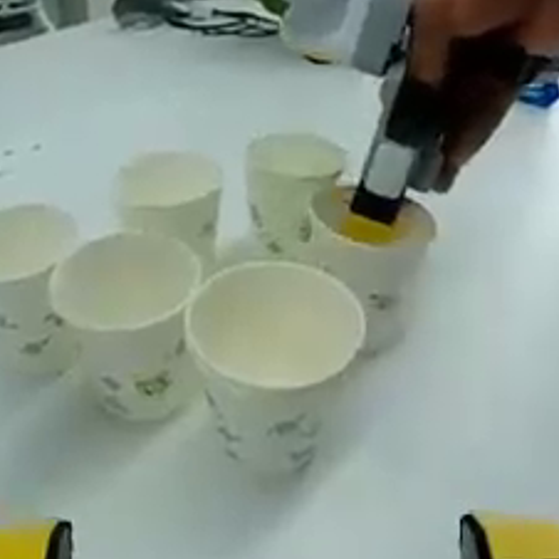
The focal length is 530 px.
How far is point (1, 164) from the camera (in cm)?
51.0
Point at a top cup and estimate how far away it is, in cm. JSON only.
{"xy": [166, 194], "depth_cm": 31.7}
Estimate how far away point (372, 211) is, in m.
0.294
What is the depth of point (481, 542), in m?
0.089
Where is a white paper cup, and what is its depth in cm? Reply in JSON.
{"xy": [273, 325], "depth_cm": 24.2}
